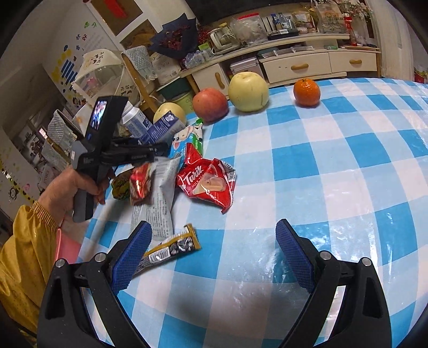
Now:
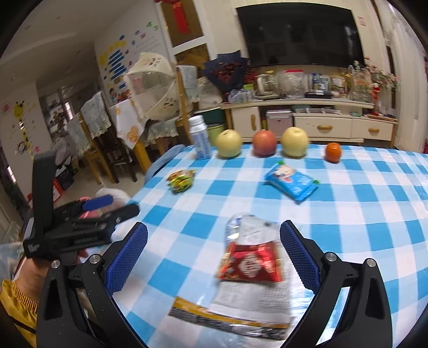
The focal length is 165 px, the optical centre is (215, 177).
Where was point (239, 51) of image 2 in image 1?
[184, 14]
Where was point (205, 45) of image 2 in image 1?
[147, 20]
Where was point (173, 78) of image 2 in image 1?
[122, 65]
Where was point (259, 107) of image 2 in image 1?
[220, 63]
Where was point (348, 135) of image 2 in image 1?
[329, 70]
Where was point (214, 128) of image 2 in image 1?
[181, 99]
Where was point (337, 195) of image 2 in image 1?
[322, 161]
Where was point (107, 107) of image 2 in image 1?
[69, 120]
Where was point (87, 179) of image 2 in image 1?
hidden
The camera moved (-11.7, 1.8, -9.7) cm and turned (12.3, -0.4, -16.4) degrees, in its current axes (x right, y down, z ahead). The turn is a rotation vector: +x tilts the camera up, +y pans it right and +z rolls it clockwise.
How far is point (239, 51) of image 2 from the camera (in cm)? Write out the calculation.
In image 1: (184, 14)
Lens distortion: too large to triangulate
Depth by eye ≈ 123.5 cm
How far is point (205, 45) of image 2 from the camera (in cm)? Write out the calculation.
In image 1: (147, 20)
Lens distortion: too large to triangulate
Depth by eye ≈ 131.3 cm
